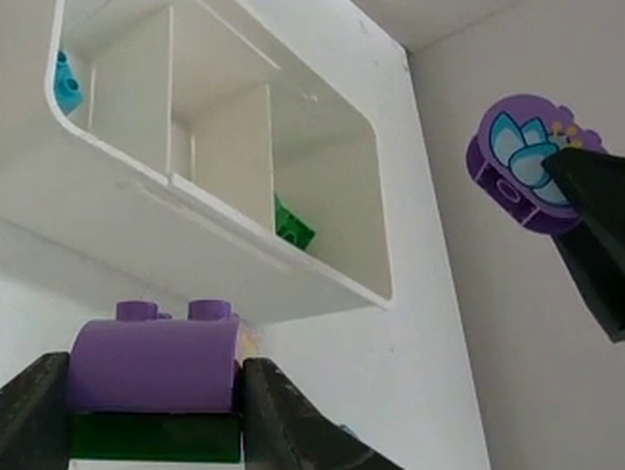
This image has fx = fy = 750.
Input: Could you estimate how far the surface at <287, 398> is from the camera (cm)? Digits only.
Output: 11.7
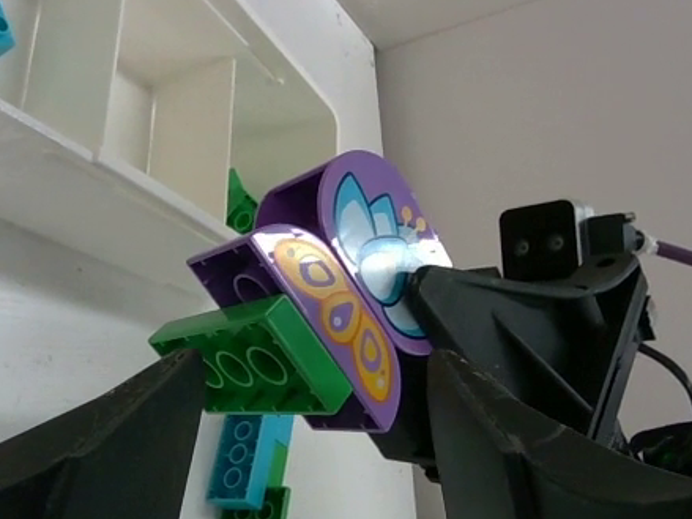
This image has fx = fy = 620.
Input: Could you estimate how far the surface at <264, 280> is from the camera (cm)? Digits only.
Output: 15.4
